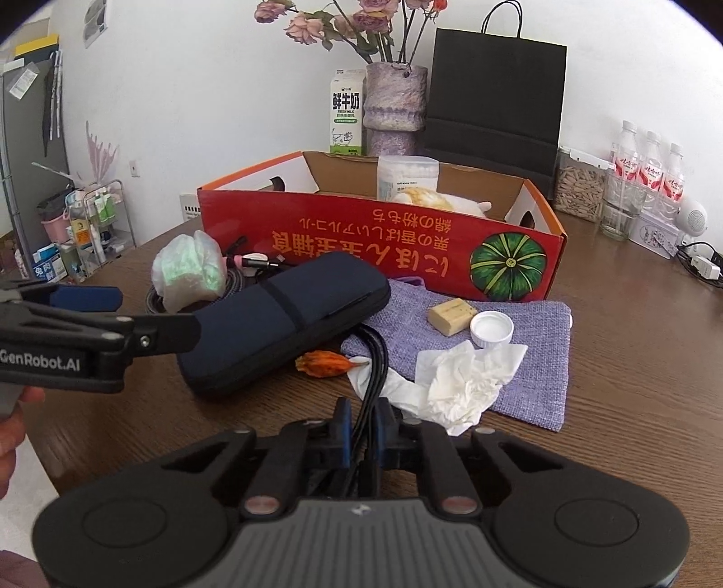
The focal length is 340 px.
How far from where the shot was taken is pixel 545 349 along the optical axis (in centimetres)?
19.8

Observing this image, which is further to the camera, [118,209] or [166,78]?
[118,209]

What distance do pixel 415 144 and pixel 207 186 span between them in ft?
1.630

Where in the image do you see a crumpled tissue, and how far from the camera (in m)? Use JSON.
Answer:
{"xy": [461, 385], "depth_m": 0.168}

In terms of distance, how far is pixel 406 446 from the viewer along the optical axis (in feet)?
0.304

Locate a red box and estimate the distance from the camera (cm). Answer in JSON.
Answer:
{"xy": [371, 244], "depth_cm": 26.4}

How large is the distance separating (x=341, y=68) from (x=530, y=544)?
0.910m

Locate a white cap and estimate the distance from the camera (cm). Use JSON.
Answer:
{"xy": [491, 329], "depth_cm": 21.8}

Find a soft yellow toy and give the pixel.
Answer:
(429,199)

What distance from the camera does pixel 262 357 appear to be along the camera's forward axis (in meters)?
0.177

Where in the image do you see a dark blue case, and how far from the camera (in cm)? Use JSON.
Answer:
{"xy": [280, 317], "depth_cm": 19.2}

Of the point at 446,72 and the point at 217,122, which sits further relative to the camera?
the point at 217,122

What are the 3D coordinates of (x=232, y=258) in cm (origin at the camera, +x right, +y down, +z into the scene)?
(-11.9, -6.2, 28.7)

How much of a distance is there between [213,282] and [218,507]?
0.213 m

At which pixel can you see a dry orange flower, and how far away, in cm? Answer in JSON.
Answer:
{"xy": [323, 364], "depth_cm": 19.2}

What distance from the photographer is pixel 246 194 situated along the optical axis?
269mm

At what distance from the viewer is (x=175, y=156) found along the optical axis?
3.447ft

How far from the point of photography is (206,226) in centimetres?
30.6

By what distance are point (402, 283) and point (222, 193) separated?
185 mm

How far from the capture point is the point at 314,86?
70.4 centimetres

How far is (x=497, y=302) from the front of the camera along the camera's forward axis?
0.802 ft

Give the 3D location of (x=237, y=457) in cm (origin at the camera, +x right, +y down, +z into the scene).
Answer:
(-3.0, 3.1, 7.3)

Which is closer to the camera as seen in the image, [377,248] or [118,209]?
[377,248]
